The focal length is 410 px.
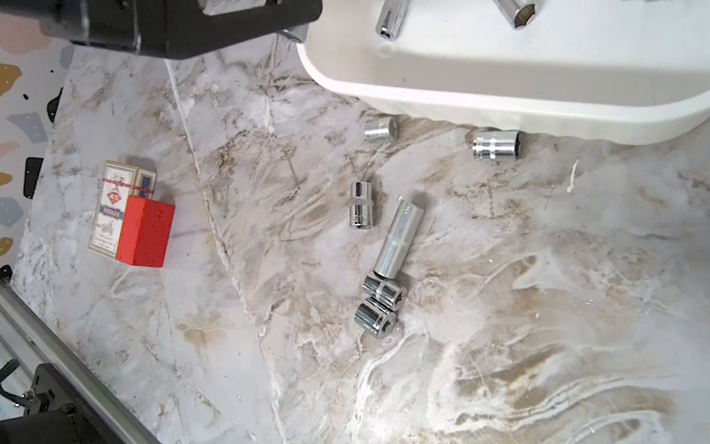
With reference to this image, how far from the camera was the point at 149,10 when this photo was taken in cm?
13.6

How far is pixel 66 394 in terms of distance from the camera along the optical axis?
1.514 feet

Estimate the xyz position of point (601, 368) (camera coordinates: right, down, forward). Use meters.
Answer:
(0.132, 0.073, 0.201)

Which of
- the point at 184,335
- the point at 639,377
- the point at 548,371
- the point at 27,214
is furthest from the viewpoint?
the point at 27,214

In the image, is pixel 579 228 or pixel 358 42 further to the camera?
pixel 358 42

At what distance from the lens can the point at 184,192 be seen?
419mm

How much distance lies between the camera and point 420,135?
0.939 ft

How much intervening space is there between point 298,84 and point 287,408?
243 millimetres

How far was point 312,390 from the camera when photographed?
0.30 metres

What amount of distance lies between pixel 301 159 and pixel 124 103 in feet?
0.90

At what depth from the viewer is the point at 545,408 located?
0.21 m

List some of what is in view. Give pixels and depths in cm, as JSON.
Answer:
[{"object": "red block", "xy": [144, 232], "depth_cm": 40.6}]

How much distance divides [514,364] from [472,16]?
0.21 metres

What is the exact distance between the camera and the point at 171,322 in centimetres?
40.1

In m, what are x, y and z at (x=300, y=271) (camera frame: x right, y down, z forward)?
(-0.041, 0.037, 0.326)

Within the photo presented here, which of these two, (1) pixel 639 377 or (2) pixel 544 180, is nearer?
(1) pixel 639 377

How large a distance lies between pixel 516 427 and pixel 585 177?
0.14 meters

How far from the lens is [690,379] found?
0.18m
